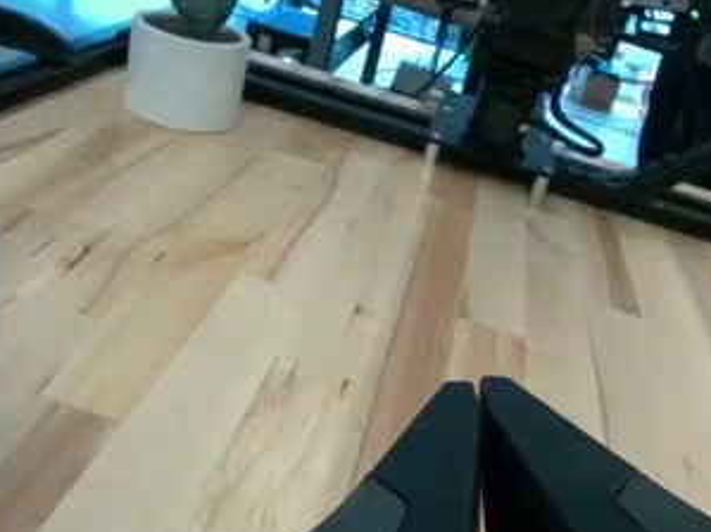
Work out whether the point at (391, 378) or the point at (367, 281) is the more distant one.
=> The point at (367, 281).
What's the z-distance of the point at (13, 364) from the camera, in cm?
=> Roughly 35.0cm.
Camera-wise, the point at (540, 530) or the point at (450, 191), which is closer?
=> The point at (540, 530).
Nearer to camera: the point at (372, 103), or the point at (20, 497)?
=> The point at (20, 497).
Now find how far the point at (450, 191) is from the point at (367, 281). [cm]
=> Roughly 22.8cm.
